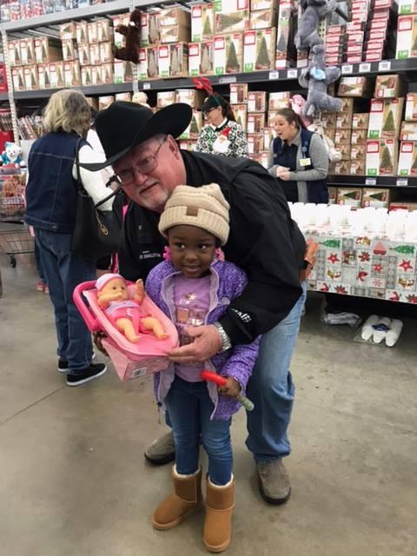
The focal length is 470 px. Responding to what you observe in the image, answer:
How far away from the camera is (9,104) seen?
6.52 m

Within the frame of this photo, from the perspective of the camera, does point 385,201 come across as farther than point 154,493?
Yes

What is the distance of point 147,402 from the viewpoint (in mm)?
2486

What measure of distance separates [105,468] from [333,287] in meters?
1.88

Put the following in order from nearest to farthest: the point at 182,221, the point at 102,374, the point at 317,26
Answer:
the point at 182,221 → the point at 102,374 → the point at 317,26

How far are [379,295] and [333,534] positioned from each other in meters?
1.70

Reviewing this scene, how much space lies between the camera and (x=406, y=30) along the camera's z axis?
142 inches

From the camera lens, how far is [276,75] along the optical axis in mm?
4152

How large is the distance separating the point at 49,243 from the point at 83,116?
0.68 metres

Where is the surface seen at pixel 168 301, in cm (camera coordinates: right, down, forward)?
(-12, 7, 139)

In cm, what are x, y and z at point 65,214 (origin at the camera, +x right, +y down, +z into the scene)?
(-73, -33, 241)

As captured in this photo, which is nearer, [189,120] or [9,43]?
[189,120]

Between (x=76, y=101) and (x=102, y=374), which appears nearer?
(x=76, y=101)

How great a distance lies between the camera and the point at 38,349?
3.21 m

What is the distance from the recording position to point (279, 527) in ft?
5.48

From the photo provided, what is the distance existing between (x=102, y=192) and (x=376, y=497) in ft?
5.97

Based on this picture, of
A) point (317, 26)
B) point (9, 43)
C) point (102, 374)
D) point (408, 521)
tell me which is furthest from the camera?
point (9, 43)

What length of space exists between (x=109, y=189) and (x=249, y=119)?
242cm

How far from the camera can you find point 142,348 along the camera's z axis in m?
1.26

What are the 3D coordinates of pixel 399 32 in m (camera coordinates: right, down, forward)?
(1.49, -1.91, 3.65)

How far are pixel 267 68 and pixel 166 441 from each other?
3450 mm

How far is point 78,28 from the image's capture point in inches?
202

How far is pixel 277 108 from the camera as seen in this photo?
4.26 m
